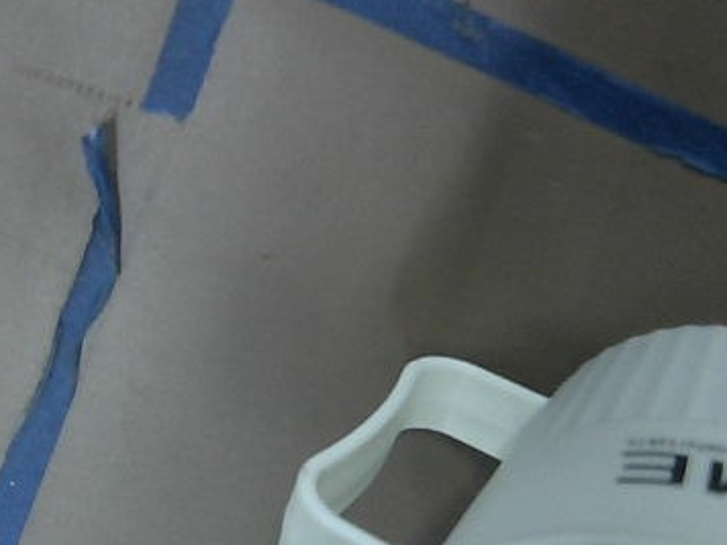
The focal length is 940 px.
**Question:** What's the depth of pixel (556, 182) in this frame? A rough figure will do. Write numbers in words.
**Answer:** Twenty centimetres.

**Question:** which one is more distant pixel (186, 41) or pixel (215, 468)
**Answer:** Pixel (215, 468).

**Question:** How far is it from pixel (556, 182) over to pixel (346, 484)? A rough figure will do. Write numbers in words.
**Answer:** Eight centimetres.

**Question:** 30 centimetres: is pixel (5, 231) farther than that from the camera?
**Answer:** No.

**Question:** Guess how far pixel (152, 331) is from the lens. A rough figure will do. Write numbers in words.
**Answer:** Twenty-one centimetres.

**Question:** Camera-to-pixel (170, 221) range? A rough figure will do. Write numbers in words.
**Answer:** Twenty centimetres.

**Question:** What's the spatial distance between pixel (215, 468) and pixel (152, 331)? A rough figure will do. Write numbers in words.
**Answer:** Four centimetres.

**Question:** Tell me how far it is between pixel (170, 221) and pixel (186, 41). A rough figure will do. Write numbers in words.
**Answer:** Four centimetres.

